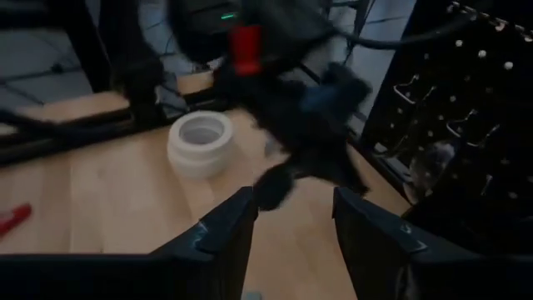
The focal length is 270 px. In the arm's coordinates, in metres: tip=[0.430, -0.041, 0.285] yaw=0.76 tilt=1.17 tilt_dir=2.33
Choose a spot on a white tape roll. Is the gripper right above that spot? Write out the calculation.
White tape roll: pixel (201, 134)
Spot straight below the gripper: below the image
Error right in the image ≈ -0.140 m
Error up in the image ≈ 0.332 m
Image right, in the arm's axes = (cos(yaw), sin(yaw)) = (cos(0.76), sin(0.76)) = (0.725, 0.689)
Image up, in the arm's axes = (-sin(yaw), cos(yaw)) = (-0.689, 0.725)
Move = error right × image right + error up × image up = -0.140 × (0.725, 0.689) + 0.332 × (-0.689, 0.725) = (-0.330, 0.144) m
New position = tip + move = (0.430, -0.041) + (-0.330, 0.144) = (0.100, 0.103) m
Length of the move = √((-0.330)² + 0.144²) = 0.360 m
Lined up (within 0.02 m)? 0.360 ≥ 0.02, so no
